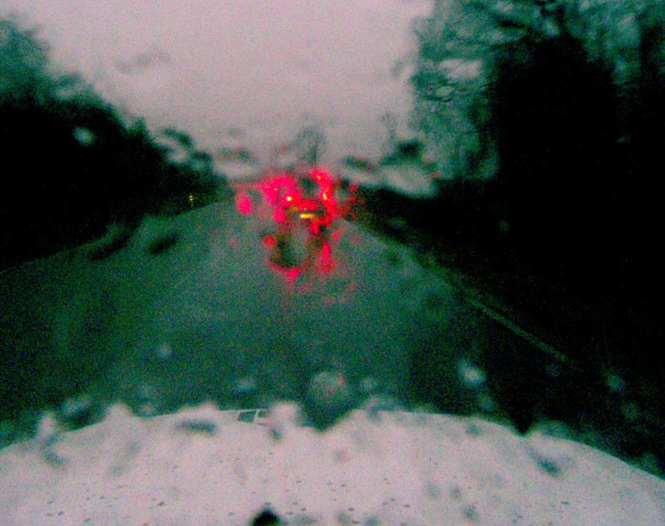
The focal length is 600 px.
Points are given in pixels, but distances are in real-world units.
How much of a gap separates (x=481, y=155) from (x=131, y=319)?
2254 centimetres

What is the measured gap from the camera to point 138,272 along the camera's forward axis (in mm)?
10645

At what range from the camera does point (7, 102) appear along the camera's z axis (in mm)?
22418

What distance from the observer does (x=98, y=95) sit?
32857 mm

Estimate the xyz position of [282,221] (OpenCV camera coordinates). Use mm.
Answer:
(-1606, -1302, 18648)

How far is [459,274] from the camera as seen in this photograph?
10.4 metres

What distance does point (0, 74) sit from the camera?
20647 mm

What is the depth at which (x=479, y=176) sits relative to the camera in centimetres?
2560

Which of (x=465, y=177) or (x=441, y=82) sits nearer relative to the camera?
(x=441, y=82)

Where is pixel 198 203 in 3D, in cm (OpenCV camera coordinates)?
(-915, -393, 4006)

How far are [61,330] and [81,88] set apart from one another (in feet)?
98.0

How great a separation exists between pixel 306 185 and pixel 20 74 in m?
12.9

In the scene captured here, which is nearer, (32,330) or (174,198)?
(32,330)

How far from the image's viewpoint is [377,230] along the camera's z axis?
19.8m

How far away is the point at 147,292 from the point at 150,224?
15.6 metres

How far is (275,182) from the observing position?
45622mm

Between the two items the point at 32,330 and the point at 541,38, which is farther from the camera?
the point at 541,38

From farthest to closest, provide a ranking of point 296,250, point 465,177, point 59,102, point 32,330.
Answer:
point 465,177 > point 59,102 > point 296,250 > point 32,330

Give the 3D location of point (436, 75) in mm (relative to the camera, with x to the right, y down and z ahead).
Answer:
(4587, -8305, 26760)

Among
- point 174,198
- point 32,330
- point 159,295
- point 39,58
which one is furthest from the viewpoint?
point 174,198

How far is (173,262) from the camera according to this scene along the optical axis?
462 inches

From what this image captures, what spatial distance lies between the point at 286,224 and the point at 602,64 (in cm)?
1158

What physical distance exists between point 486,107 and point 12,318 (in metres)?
22.1
